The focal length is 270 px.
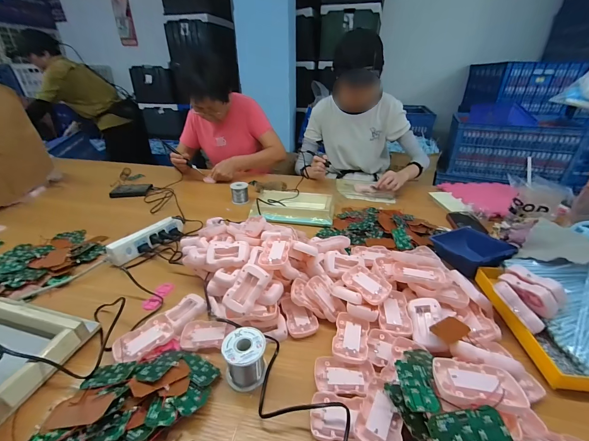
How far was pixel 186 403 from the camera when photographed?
13.95 inches

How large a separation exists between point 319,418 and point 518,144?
2.24m

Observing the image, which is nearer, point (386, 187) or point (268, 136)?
point (386, 187)

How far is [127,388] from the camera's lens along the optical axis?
36.5 cm

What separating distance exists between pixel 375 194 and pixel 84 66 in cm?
229.0

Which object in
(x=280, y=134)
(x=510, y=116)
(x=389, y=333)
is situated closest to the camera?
(x=389, y=333)

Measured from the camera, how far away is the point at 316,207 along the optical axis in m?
0.84

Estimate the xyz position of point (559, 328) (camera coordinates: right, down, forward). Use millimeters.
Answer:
(434, 176, 436)

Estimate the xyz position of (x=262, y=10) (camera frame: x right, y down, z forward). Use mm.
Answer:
(-239, -1550, 1978)

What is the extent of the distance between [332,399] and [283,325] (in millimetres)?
140

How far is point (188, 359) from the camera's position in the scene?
1.364 feet

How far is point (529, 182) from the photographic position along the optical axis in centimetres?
72.1

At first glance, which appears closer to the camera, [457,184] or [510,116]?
[457,184]

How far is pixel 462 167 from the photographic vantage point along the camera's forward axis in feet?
6.78

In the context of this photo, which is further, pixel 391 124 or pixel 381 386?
pixel 391 124

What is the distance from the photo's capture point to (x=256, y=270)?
467 mm

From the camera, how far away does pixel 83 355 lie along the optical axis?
44.8cm

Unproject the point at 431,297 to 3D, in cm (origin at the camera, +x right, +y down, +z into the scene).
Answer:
(24.8, 13.9, 48.4)

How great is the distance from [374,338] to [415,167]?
79.0 centimetres

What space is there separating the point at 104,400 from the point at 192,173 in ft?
2.84

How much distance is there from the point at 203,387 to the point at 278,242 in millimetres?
268

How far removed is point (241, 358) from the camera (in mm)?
370

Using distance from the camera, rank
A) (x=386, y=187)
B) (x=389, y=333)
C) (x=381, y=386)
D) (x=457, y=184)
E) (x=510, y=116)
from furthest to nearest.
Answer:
1. (x=510, y=116)
2. (x=457, y=184)
3. (x=386, y=187)
4. (x=389, y=333)
5. (x=381, y=386)
